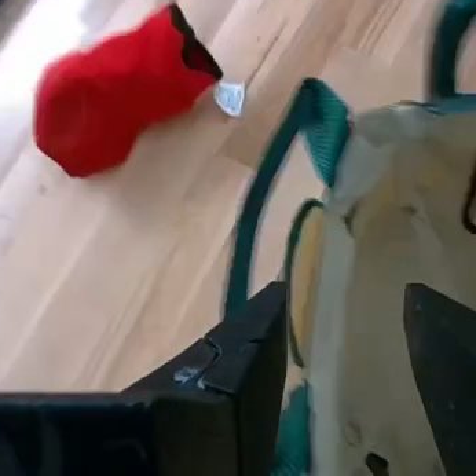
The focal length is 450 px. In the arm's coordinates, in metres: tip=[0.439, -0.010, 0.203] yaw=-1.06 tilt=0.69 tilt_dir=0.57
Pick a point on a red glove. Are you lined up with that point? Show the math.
Red glove: at (125, 84)
Going straight down, the gripper lands at: (340, 335)
Error right in the picture: about -0.130 m
Error up in the picture: about 0.163 m
Picture right, in the arm's axes = (cos(yaw), sin(yaw)) = (cos(-1.06), sin(-1.06)) = (0.489, -0.872)
Picture up, in the arm's axes = (-sin(yaw), cos(yaw)) = (0.872, 0.489)
Move = error right * picture right + error up * picture up = -0.130 * (0.489, -0.872) + 0.163 * (0.872, 0.489) = (0.079, 0.193) m
New position = tip + move = (0.439, -0.010) + (0.079, 0.193) = (0.518, 0.183) m
Length of the move = sqrt(0.079^2 + 0.193^2) = 0.209 m
Lined up (within 0.02 m)? 0.209 >= 0.02, so no
